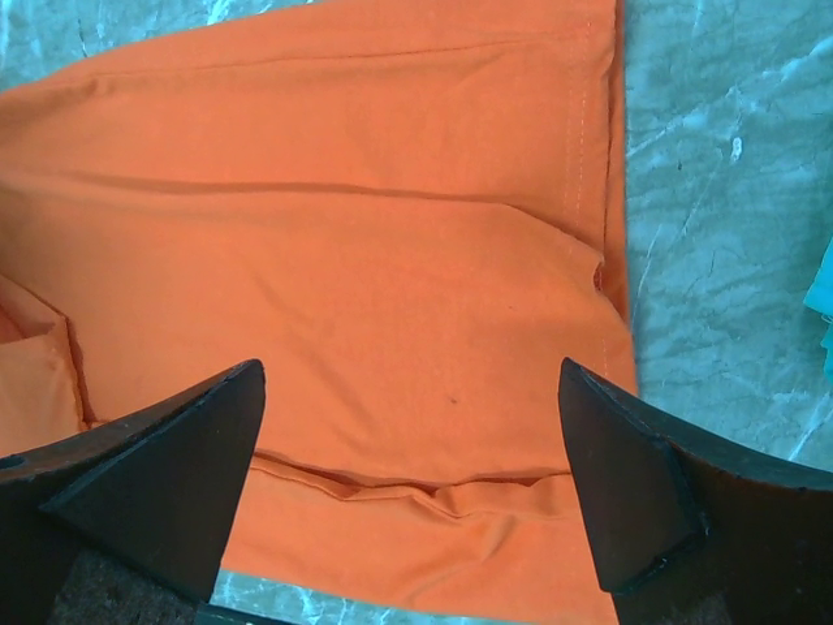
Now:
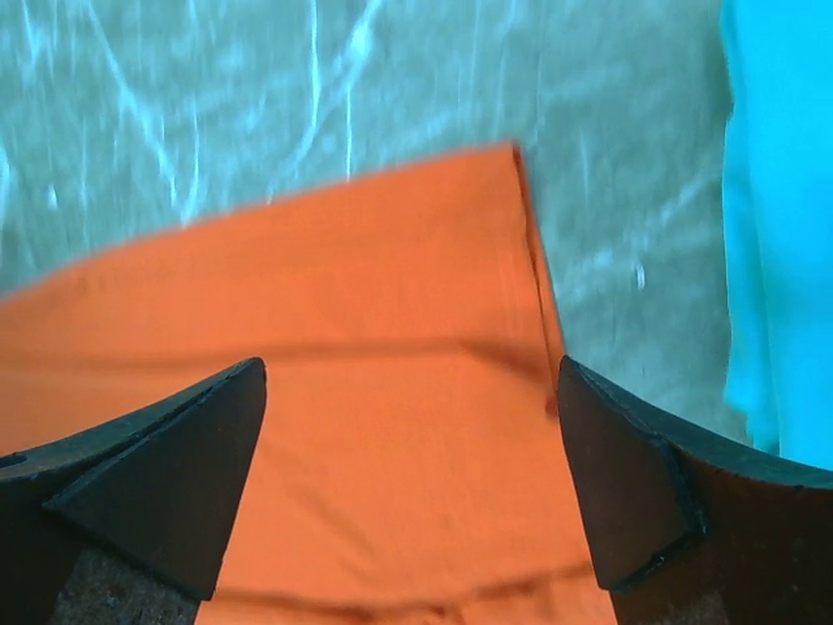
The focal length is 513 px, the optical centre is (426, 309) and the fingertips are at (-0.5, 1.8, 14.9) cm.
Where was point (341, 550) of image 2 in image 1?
[336, 415]
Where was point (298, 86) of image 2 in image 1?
out of view
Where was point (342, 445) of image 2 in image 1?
[353, 303]
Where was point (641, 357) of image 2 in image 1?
[713, 243]
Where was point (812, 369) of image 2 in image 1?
out of view
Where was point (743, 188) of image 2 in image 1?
out of view
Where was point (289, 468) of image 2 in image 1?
[292, 319]
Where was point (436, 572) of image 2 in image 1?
[433, 452]
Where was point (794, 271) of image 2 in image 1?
out of view
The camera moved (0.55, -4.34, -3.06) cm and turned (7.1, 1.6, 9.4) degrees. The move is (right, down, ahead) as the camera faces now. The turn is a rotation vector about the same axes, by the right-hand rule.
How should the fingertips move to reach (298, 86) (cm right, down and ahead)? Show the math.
Match in image 1: out of view, so can't triangulate
Estimated depth ≈ 27.7 cm
Right of the camera ≈ -7.0 cm
Down from the camera ≈ -12.2 cm
From the fingertips = (right, down, depth) - fingertips = (-7.0, -12.2, 27.7) - (-0.5, 1.8, 14.9) = (-6.5, -14.0, 12.8) cm
Is that point where the fingertips would close? no
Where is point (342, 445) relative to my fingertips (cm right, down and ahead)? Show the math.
Match in image 1: (353, 303)
Lens distortion: small
With the camera's turn undone = (353, 303) rotated by (-7.1, -1.6, -9.4) degrees = (343, 380)
Parallax in y = 380 - 445 = -65 px
Pixels from centre = 380 - 309 = 71 px
Depth = (focal length × move down - pixels from centre × move ahead) / parallax = (513 × (-4.34) - 71 × (-3.06)) / (-65) = (-2226.42 - (-217.26)) / (-65) = -2009.16 / (-65) = 30.9 cm
Right of the camera = (x - centre x) × depth / focal length = (342 - 426) × 30.9 / 513 = -5.1 cm
Down from the camera = (y - centre y) × depth / focal length = (445 - 309) × 30.9 / 513 = 8.2 cm
From the fingertips = (right, down, depth) - fingertips = (-5.1, 8.2, 30.9) - (-0.5, 1.8, 14.9) = (-4.6, 6.4, 16.0) cm
Is that point where the fingertips would close? no
